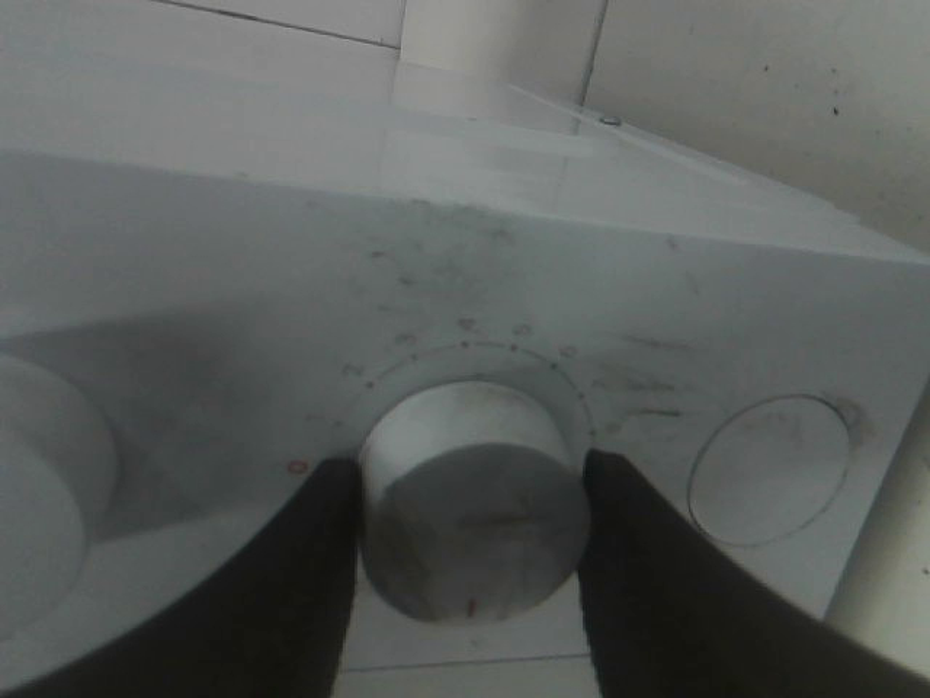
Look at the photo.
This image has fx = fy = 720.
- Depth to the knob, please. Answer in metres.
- 0.110 m
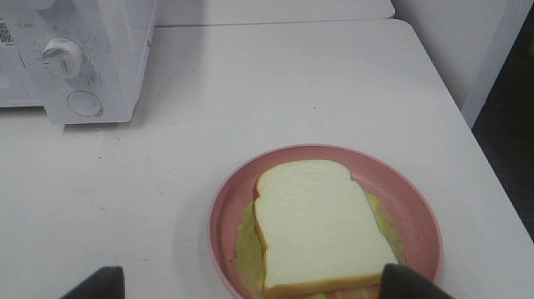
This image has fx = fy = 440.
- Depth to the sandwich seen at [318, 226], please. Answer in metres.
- 0.375 m
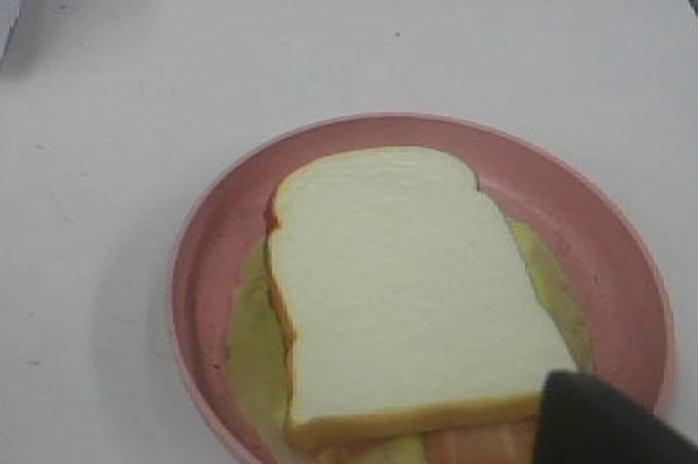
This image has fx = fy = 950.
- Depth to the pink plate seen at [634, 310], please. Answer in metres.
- 0.410 m
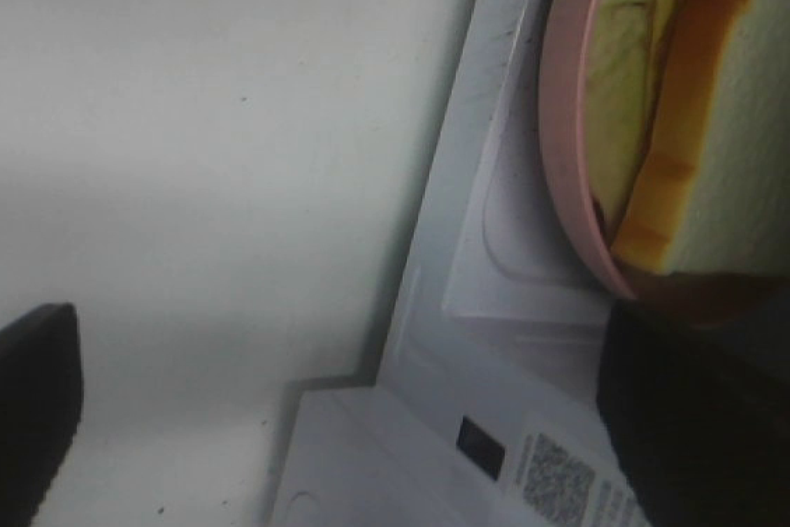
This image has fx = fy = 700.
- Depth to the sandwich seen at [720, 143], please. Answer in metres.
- 0.259 m
